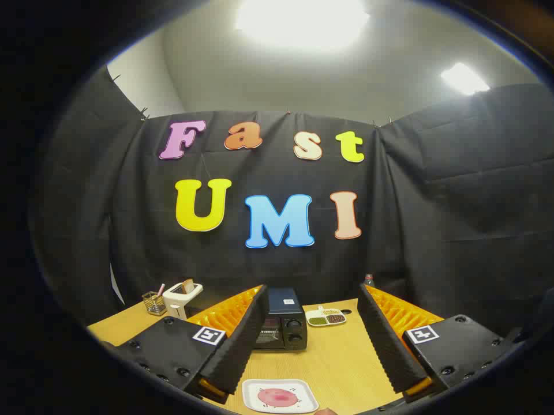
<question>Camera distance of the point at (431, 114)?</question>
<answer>62.9 centimetres</answer>
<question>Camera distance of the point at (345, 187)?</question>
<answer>100.7 centimetres</answer>
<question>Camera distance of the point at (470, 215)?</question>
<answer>43.6 centimetres</answer>
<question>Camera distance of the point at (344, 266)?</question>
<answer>90.0 centimetres</answer>
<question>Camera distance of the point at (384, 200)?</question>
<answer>95.6 centimetres</answer>
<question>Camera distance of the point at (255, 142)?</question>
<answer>102.8 centimetres</answer>
